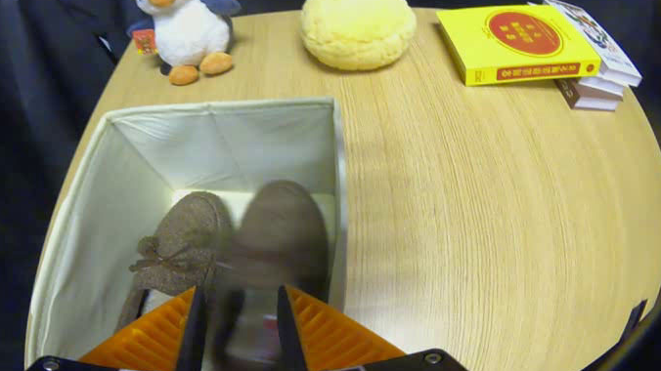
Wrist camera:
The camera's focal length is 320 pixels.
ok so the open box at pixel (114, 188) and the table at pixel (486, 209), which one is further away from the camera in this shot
table
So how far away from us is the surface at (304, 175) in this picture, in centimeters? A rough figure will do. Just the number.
29
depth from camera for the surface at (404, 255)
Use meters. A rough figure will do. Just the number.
0.33
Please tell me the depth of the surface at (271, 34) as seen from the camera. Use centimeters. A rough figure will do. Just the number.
50
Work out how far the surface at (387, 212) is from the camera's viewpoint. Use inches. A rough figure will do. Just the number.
14
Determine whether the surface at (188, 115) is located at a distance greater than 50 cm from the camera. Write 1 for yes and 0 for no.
0
